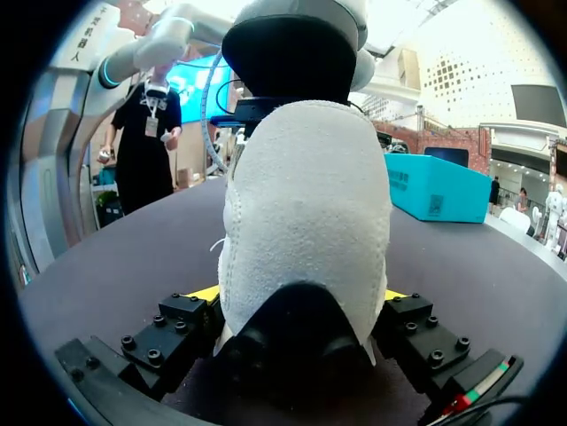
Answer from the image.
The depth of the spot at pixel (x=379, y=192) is 0.060 meters.
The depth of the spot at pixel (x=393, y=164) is 0.454 meters.
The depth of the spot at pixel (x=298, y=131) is 0.059 meters.
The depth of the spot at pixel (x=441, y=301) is 0.121 meters.
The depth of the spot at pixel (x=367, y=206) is 0.058 meters.
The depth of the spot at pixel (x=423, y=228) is 0.301 meters.
